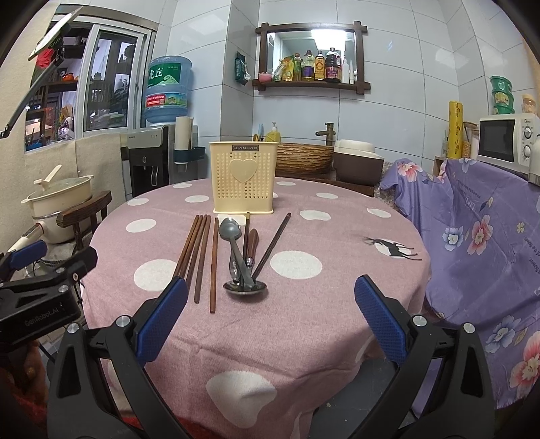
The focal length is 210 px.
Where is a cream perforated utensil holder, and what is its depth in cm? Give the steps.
Pixel: (244, 177)
Edges: (211, 177), (274, 177)
Span in the image = 274 - 211 = 63 px
Actual span ≈ 13.1 cm
Depth = focal length × actual span / span in the image = 210 × 13.1 / 63 = 43.7 cm
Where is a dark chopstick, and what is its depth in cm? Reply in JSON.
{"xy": [280, 229], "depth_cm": 37.1}
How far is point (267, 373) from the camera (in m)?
0.14
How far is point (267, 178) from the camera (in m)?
0.42
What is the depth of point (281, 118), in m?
1.28
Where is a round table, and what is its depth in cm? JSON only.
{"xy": [338, 236], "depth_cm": 36.0}
